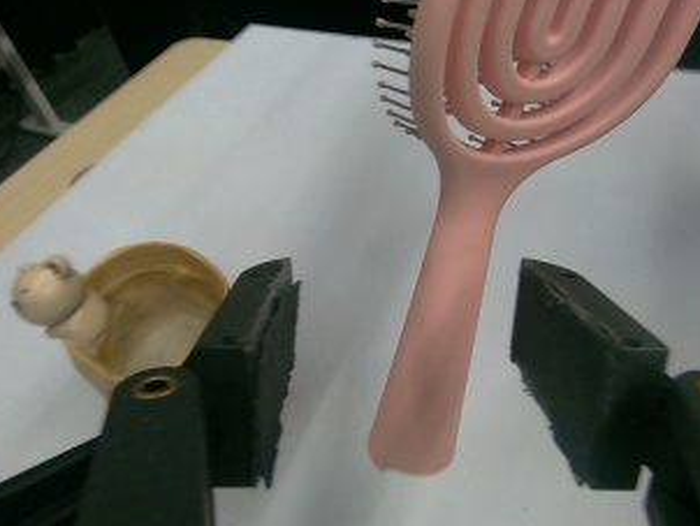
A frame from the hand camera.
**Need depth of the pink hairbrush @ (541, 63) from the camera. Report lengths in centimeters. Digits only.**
11.2

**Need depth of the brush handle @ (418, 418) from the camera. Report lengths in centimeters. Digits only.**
13.5

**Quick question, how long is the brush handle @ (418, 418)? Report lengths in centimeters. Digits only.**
8.1

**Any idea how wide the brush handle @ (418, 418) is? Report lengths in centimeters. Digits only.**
1.8

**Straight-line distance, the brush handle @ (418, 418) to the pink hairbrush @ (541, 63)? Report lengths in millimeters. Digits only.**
93

